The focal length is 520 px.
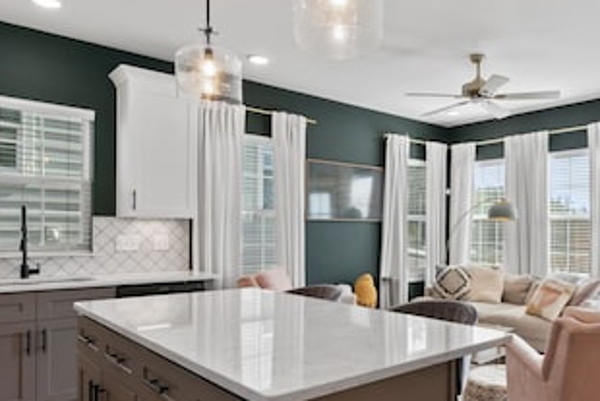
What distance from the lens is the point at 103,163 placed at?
4758 millimetres

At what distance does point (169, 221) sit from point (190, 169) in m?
0.53

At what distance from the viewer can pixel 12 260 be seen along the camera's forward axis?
14.4 ft

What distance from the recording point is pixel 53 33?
4630mm

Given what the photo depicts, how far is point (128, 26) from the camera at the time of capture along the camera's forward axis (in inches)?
171

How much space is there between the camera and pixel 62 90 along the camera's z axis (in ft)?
15.3

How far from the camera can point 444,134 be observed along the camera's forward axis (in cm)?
708

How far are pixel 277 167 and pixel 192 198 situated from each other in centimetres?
101

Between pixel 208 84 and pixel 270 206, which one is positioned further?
pixel 270 206

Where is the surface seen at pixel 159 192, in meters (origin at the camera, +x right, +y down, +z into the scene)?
(-1.09, -0.04, 4.71)

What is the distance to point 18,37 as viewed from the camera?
453cm

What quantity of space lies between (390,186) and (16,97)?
3.74 metres

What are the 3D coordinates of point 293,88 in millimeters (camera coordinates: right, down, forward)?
(-5, -1181, 5793)

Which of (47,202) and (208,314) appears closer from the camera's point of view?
(208,314)

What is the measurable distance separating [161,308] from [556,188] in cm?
489

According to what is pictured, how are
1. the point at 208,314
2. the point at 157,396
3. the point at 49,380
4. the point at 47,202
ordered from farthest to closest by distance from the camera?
the point at 47,202
the point at 49,380
the point at 208,314
the point at 157,396

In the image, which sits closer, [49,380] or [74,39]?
[49,380]

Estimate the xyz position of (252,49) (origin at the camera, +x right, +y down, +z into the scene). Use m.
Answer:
(-0.33, -1.24, 4.63)

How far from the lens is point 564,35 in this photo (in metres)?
3.70

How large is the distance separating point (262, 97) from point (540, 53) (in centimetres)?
281

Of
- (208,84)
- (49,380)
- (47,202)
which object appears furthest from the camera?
(47,202)

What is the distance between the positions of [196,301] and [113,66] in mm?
2847

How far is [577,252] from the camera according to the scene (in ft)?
17.8
